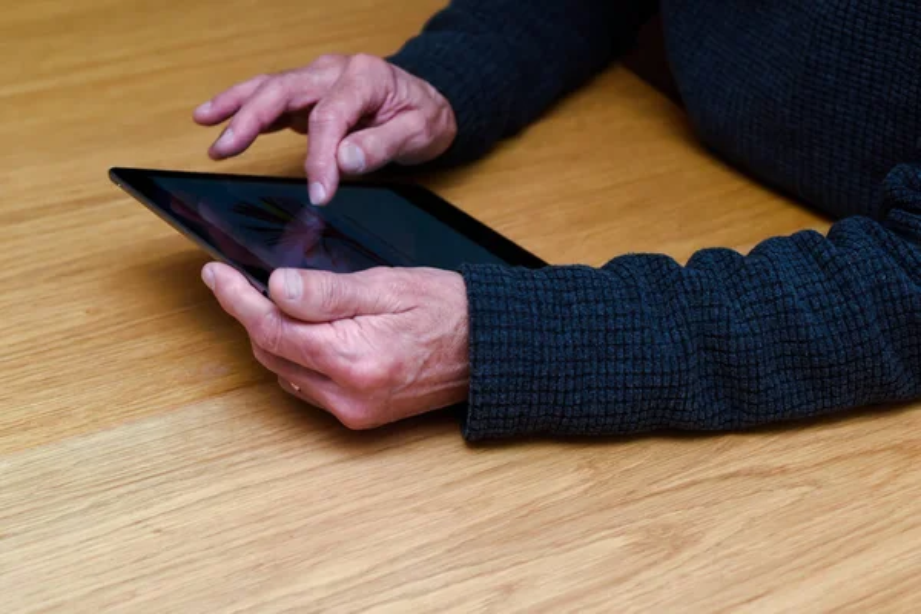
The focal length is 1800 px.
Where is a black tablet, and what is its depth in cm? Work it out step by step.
Location: (318, 231)
Edge pixels: (109, 175), (545, 264)
Size in pixels = √((545 − 109)² + (264 − 175)²) = 445 px
Real size ≈ 24.5 cm
Depth = focal length × real size / size in pixels = 1800 × 24.5 / 445 = 99.1 cm
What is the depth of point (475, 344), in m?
0.908
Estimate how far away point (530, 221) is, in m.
1.106
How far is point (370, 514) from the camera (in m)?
0.880
